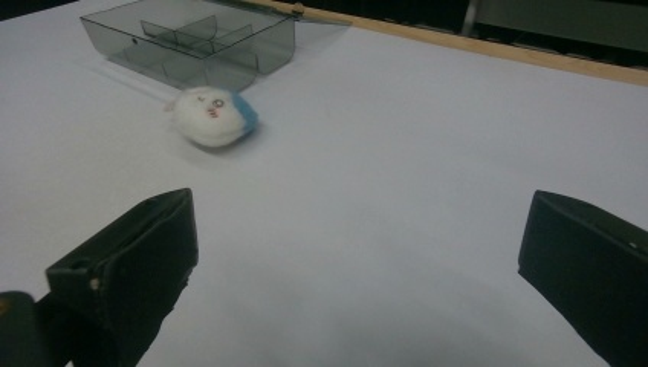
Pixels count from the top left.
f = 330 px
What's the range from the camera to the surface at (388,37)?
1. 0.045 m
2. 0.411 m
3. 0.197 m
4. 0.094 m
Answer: 2. 0.411 m
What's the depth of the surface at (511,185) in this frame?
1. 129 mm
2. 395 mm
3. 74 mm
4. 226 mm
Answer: 4. 226 mm
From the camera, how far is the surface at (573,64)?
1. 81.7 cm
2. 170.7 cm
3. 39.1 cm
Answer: 3. 39.1 cm
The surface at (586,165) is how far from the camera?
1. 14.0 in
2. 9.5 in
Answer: 2. 9.5 in
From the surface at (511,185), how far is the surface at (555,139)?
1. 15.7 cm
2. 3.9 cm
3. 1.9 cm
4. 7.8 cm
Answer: 4. 7.8 cm
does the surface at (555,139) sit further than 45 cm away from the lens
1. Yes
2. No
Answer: 2. No
